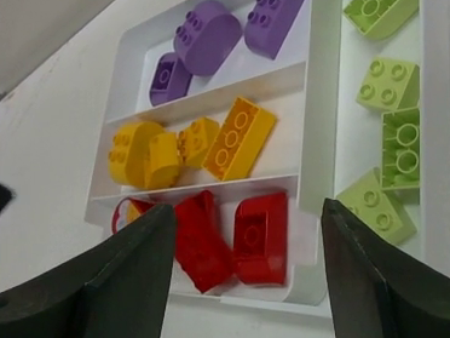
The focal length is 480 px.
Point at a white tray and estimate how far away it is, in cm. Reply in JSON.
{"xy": [323, 145], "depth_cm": 31.6}
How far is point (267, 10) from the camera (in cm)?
38.4
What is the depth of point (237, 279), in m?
0.349
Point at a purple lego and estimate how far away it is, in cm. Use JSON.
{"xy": [207, 36], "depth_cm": 41.2}
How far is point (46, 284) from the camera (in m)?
0.085
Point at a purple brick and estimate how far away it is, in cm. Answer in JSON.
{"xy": [169, 85], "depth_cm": 44.4}
